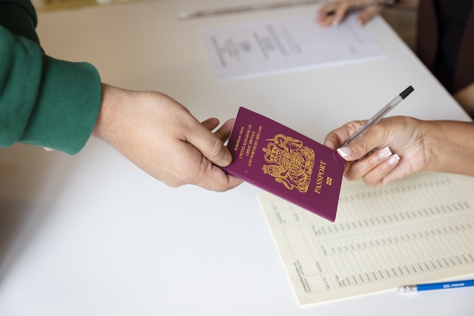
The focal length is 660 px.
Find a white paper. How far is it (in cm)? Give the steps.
Location: (285, 45)
Edge pixels: (207, 49), (376, 42)
Size in pixels = sqrt((376 - 207)**2 + (49 - 42)**2) = 169 px
True size ~ 25.4 cm
Distance = focal length * true size / size in pixels = 660 * 25.4 / 169 = 99.2 cm
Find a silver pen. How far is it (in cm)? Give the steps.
Location: (378, 115)
Edge pixels: (339, 147), (412, 87)
Size in pixels = sqrt((412 - 339)**2 + (147 - 87)**2) = 94 px
True size ~ 10.3 cm
Distance = focal length * true size / size in pixels = 660 * 10.3 / 94 = 72.3 cm
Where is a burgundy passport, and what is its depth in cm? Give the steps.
Location: (286, 163)
Edge pixels: (232, 130), (338, 196)
Size in pixels = sqrt((338 - 232)**2 + (196 - 130)**2) = 125 px
True size ~ 12.7 cm
Distance = focal length * true size / size in pixels = 660 * 12.7 / 125 = 67.1 cm
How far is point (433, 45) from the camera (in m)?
1.109
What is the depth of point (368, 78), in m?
0.940
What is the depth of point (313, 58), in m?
0.972
